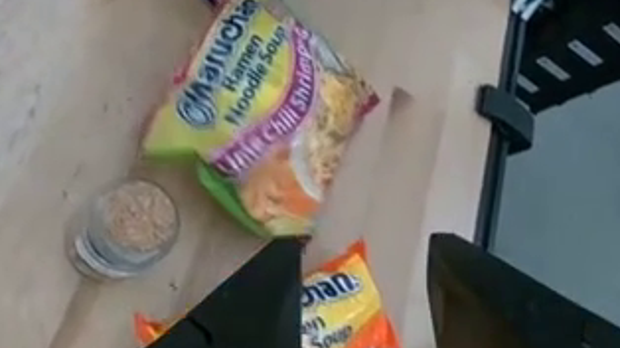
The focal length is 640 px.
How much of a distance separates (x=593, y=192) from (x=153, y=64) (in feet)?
6.092

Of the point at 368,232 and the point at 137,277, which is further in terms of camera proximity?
the point at 368,232

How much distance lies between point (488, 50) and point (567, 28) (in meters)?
0.218

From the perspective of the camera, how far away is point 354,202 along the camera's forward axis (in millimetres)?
399

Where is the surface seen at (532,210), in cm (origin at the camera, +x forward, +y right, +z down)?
(177.6, 61.1, 9.9)

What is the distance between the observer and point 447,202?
0.441 metres

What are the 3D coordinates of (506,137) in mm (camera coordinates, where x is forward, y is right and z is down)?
(493, 151, -29)

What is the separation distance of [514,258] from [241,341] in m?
1.720

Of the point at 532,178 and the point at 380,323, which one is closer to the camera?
the point at 380,323

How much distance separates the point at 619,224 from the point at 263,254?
2.104 meters

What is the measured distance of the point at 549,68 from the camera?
2.395ft

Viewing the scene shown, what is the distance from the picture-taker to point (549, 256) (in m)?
1.766

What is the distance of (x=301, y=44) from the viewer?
0.347 meters

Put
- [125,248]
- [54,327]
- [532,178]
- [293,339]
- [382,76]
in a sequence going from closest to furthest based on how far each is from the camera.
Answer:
[293,339], [125,248], [54,327], [382,76], [532,178]

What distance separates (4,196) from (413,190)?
0.815ft

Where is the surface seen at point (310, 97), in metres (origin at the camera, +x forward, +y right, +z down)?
(0.344, 0.000, -0.041)

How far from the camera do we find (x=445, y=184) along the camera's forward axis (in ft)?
1.455

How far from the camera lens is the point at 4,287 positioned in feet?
0.929

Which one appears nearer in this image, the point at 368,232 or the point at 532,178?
the point at 368,232

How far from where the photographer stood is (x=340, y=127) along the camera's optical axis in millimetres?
358

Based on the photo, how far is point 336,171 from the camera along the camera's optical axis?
15.65 inches

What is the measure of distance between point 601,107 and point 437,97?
6.068 ft

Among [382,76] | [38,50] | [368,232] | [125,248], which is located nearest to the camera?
[125,248]
